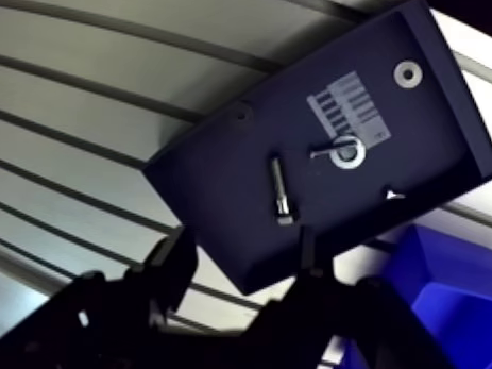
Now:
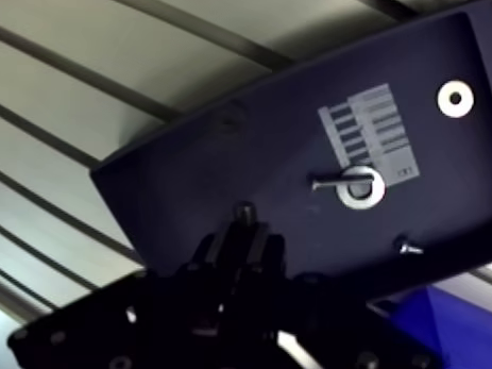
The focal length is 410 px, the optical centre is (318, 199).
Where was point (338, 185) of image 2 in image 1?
[330, 152]
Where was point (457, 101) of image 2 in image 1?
[410, 76]
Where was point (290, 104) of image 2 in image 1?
[285, 97]
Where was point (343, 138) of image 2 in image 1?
[329, 116]
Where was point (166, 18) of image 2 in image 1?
[183, 46]
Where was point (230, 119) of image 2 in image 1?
[242, 114]
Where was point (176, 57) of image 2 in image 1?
[196, 74]
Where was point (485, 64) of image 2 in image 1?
[421, 46]
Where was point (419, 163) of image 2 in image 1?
[389, 127]
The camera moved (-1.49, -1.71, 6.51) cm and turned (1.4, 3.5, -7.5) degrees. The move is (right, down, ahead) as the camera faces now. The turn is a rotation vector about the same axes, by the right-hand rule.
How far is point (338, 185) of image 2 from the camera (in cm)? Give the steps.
Match in image 1: (330, 152)
Lens distortion: small
Corrected for the turn = (330, 152) rotated by (-1.4, -3.5, 7.5) degrees = (310, 162)
Disparity in x = 310 - 338 = -28 px
Pixels from centre = 310 - 318 = -8 px
Depth = (focal length * move right - pixels from centre * move ahead) / disparity = (410 * (-1.49) - (-8) * 6.51) / (-28) = (-610.9 - (-52.08)) / (-28) = -558.82 / (-28) = 20.0 cm
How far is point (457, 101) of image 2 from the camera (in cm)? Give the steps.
Match in image 1: (410, 76)
Lens distortion: too large to triangulate
Estimated depth ~ 18.6 cm
